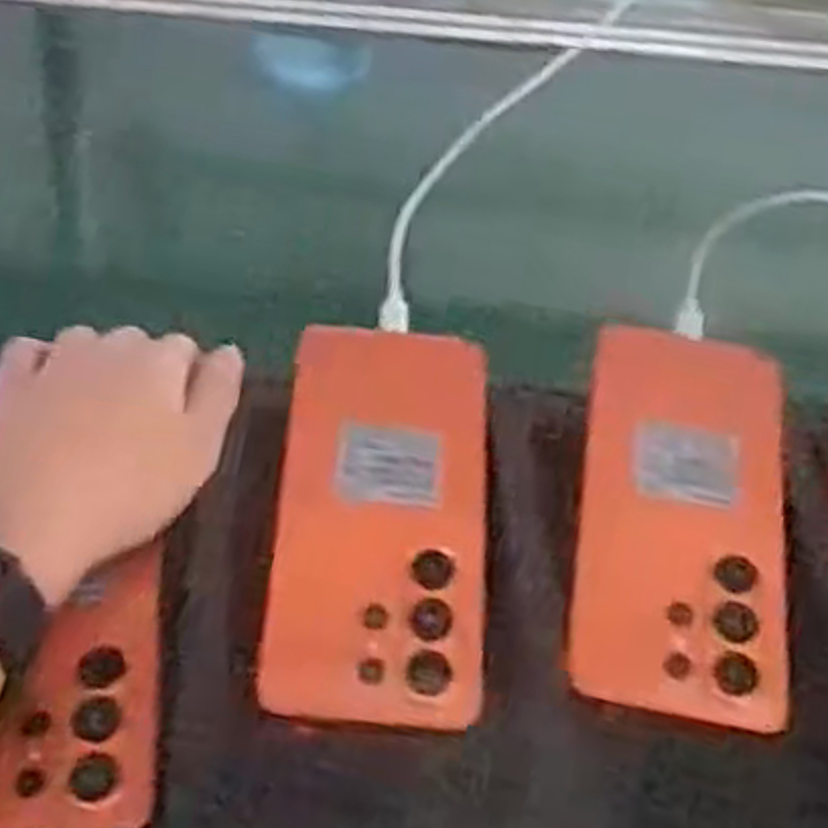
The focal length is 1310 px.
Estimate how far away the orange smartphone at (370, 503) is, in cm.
49.9
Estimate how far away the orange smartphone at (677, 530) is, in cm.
50.5
